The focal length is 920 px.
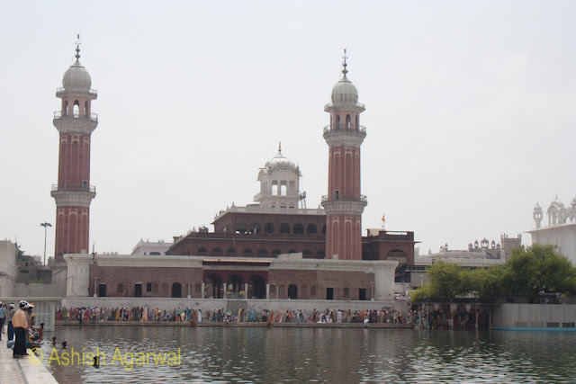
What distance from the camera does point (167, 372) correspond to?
28734mm

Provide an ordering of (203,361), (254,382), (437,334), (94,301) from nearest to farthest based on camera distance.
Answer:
(254,382)
(203,361)
(437,334)
(94,301)

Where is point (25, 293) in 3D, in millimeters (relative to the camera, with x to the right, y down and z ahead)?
(-21688, 8408, 76188)

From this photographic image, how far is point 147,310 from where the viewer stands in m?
64.3

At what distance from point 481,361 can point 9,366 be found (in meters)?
18.7

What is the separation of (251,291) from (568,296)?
2531 centimetres

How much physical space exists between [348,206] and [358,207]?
3.05 feet

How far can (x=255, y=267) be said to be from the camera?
240 feet

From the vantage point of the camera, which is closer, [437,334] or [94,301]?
[437,334]

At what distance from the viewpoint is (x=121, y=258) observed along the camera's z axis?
71125mm

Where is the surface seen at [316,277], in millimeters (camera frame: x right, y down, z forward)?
(2273, 6854, 73875)

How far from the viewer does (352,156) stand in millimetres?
79750

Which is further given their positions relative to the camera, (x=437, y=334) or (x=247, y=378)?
(x=437, y=334)

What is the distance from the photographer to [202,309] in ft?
220

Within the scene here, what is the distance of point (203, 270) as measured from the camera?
72562 mm

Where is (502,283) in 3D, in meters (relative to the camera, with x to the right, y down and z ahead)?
(14.76, 6.31, 63.38)

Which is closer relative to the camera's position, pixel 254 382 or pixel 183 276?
pixel 254 382

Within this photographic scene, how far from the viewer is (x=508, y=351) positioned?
4056cm

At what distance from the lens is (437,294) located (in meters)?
64.8

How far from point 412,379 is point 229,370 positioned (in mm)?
5956

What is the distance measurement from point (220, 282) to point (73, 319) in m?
17.9

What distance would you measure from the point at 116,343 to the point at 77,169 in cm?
3653

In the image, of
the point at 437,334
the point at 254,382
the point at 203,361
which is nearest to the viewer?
the point at 254,382
